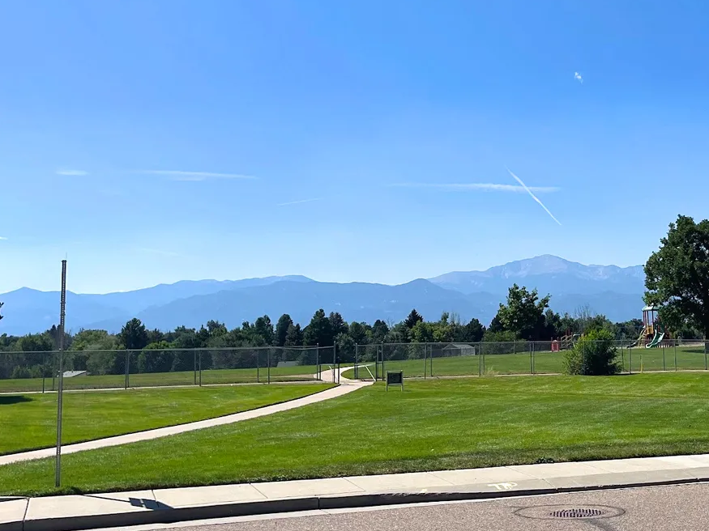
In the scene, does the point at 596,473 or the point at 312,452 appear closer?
the point at 596,473

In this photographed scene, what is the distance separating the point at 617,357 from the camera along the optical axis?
189 ft

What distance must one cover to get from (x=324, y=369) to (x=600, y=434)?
1782 inches

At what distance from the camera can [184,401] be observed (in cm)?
3360

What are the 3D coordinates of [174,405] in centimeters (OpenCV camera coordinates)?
(-670, 523, 3194)

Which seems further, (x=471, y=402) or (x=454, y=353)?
(x=454, y=353)

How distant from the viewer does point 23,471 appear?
1418 cm

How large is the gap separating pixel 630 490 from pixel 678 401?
17.0 meters

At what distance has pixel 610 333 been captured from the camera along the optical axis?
168ft

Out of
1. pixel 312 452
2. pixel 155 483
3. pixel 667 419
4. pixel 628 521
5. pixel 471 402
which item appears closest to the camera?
pixel 628 521

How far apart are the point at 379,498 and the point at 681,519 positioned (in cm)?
381

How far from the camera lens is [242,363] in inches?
1946

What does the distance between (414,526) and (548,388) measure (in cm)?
3135

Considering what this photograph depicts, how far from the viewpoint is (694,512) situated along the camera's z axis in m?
9.73

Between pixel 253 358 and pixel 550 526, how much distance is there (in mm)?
41914

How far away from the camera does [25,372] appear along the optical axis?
42779mm

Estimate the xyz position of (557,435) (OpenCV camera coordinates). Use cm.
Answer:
(428, 360, 1760)

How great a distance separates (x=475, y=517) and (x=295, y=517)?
7.19 ft

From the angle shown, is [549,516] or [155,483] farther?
[155,483]

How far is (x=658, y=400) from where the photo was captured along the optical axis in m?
27.9

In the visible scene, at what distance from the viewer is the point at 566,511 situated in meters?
10.1

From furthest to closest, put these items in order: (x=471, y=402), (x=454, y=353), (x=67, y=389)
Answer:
(x=454, y=353) → (x=67, y=389) → (x=471, y=402)

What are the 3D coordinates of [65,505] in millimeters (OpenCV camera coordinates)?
(-3611, 3008, 10773)
